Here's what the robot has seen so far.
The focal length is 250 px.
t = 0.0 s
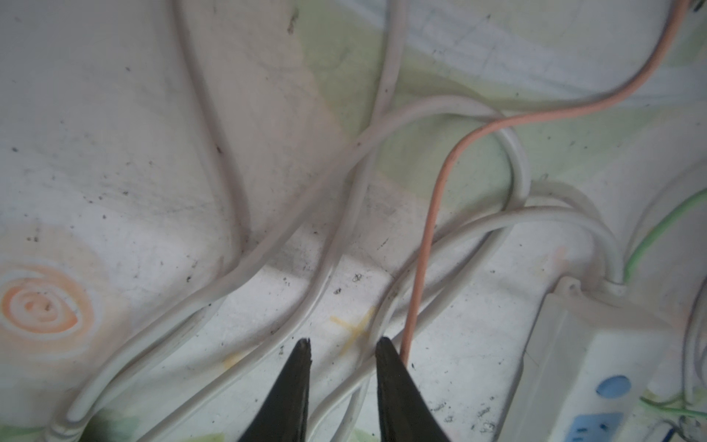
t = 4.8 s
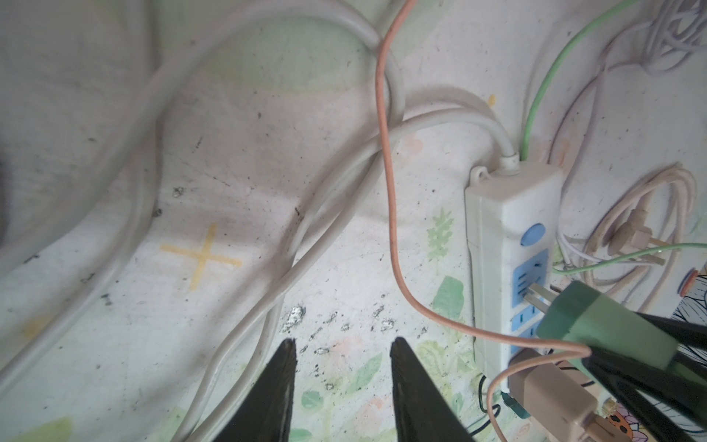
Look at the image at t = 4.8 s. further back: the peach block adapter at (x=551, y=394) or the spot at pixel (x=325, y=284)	The peach block adapter at (x=551, y=394)
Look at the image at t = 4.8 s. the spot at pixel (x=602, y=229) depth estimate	24 centimetres
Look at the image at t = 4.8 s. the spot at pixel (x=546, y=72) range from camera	16 centimetres
